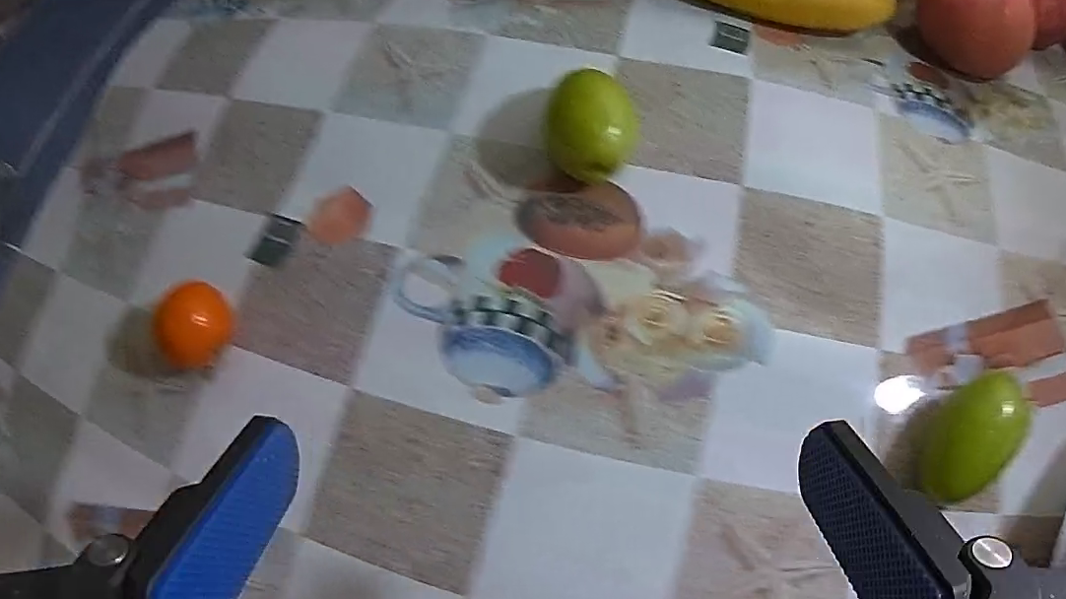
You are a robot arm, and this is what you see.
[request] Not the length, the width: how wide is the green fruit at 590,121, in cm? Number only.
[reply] 4
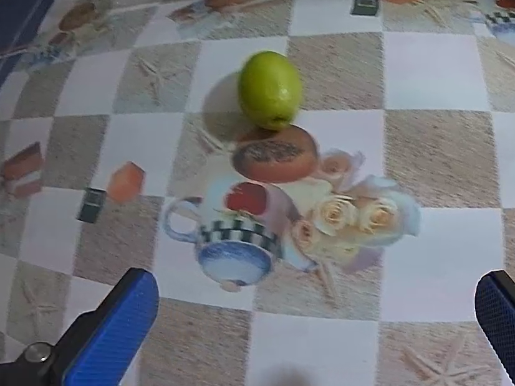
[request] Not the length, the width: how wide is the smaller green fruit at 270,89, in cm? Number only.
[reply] 4
